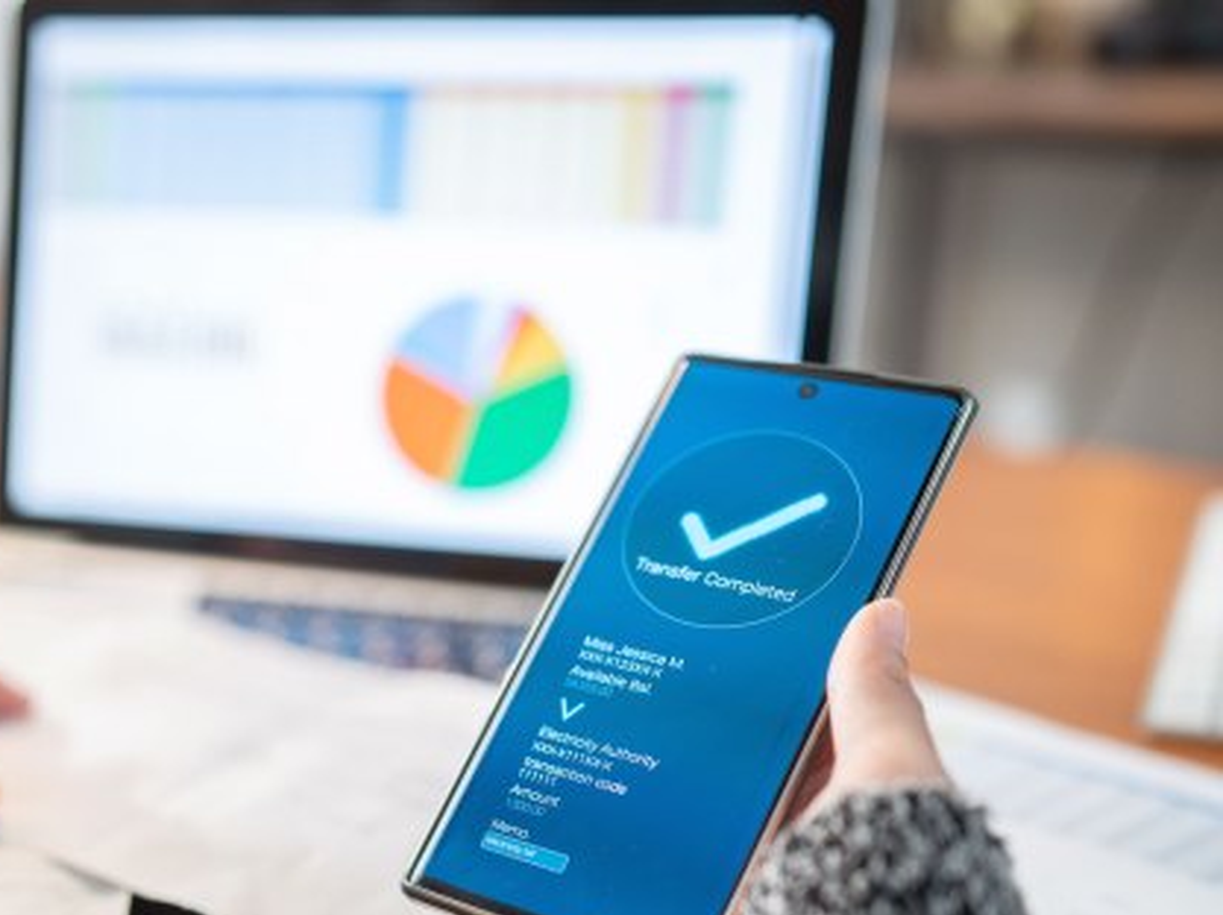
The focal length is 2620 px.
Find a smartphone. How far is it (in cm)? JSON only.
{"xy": [690, 661], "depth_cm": 69.8}
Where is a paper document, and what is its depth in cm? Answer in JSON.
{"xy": [221, 766], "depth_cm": 84.1}
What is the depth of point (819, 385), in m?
0.721
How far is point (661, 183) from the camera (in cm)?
88.6
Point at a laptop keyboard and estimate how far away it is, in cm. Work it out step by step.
Pixel: (379, 634)
Endpoints: (200, 608), (517, 652)
Span in the image = sqrt((517 - 200)^2 + (652 - 608)^2) = 320 px
Real span: about 11.7 cm
Distance = focal length * real span / span in the image = 2620 * 11.7 / 320 = 95.8 cm
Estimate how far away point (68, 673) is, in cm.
92.0
